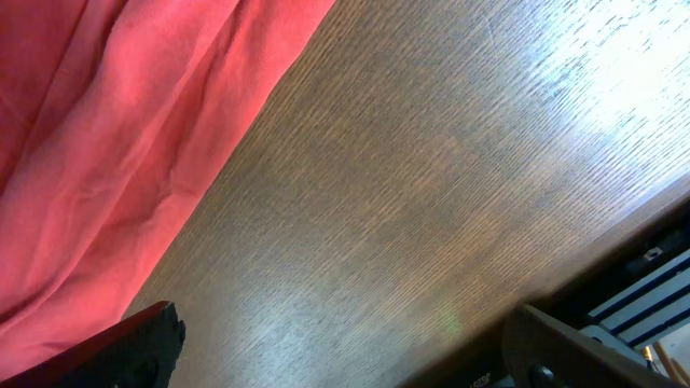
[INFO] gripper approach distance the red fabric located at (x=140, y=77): 9 centimeters.
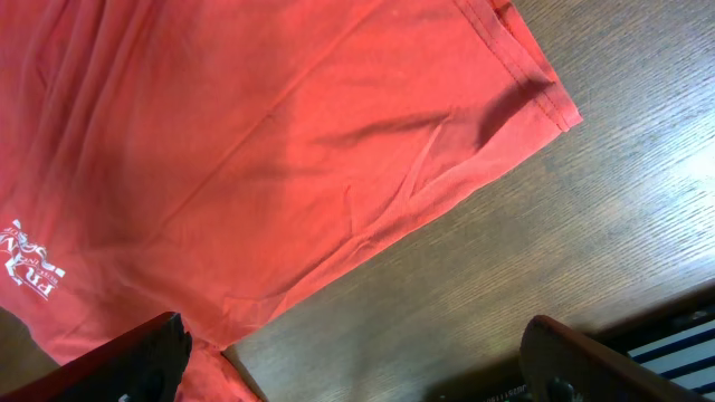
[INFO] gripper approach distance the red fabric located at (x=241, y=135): 23 centimeters.
